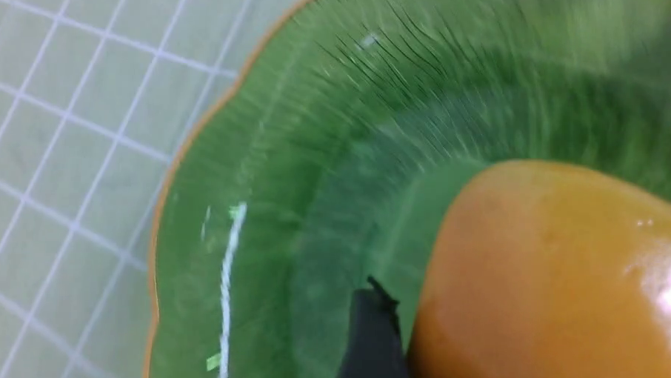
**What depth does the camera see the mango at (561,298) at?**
9.1 cm, roughly.

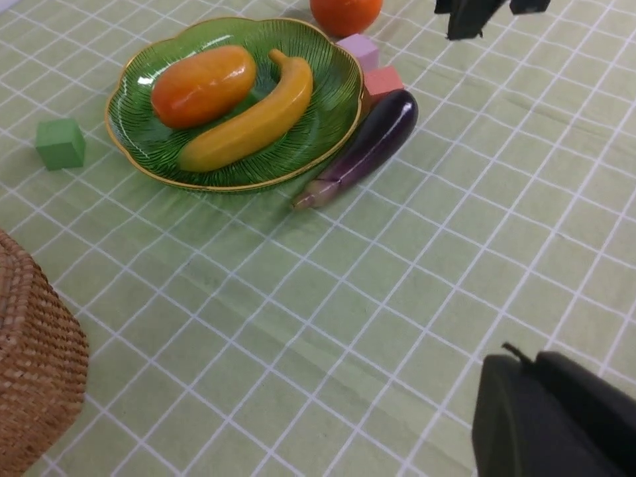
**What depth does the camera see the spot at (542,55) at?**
68.0 cm, roughly.

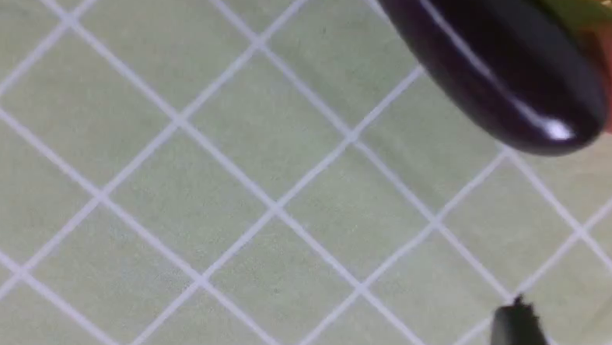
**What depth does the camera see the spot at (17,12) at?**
23.6 cm, roughly.

